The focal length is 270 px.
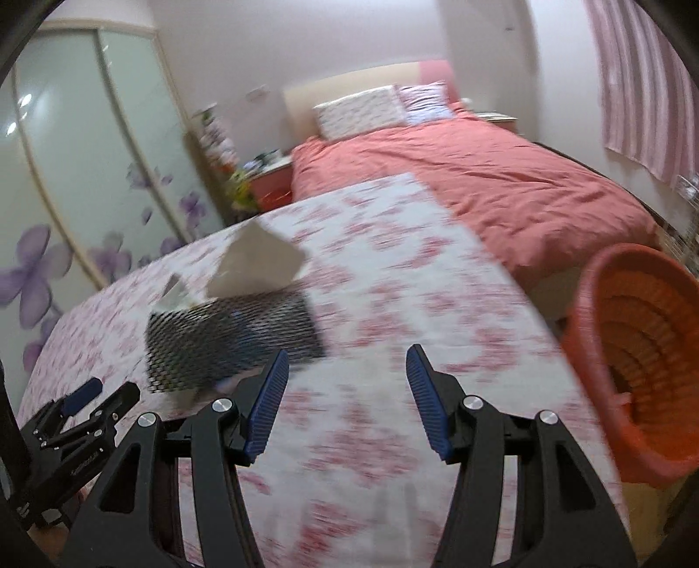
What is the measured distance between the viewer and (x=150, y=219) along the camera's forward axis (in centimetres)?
129.5

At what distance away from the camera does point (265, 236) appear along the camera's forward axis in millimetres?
261

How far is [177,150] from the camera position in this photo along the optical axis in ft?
5.247

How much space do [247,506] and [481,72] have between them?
3.008 metres

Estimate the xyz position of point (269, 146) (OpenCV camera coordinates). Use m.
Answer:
(-0.703, -1.217, 2.073)

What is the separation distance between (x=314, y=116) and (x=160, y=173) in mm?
1274

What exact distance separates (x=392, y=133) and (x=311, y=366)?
1897 mm

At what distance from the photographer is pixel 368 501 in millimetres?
118

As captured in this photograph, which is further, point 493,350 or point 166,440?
point 493,350

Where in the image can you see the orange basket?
(641, 349)

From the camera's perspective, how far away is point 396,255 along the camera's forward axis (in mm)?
274

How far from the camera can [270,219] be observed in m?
0.433

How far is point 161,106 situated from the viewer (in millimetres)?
1371

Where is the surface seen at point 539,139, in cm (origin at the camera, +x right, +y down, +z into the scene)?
(214.4, -164.8, 214.0)

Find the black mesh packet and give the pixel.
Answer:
[231, 341]

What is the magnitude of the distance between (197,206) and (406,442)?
7.301ft

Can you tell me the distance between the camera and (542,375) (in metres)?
0.141

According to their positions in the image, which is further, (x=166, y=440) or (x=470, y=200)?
(x=470, y=200)

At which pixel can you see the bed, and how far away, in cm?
[502, 182], 86.5 cm

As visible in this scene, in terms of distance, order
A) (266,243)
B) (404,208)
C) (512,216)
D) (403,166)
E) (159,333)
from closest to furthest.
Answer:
1. (159,333)
2. (266,243)
3. (404,208)
4. (512,216)
5. (403,166)
